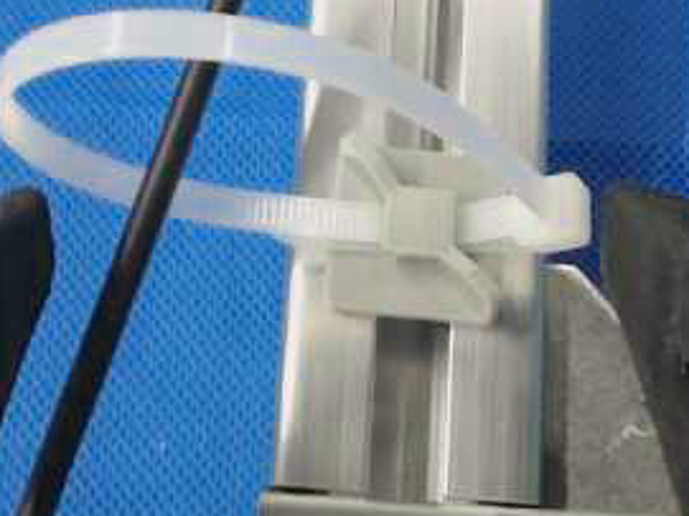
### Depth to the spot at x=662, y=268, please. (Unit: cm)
13.8

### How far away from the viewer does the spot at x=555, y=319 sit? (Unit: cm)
19.0

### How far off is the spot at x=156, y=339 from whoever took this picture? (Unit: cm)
21.3

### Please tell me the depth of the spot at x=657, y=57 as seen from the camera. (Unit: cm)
22.6

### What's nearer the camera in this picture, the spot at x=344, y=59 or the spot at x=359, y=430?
spot at x=344, y=59

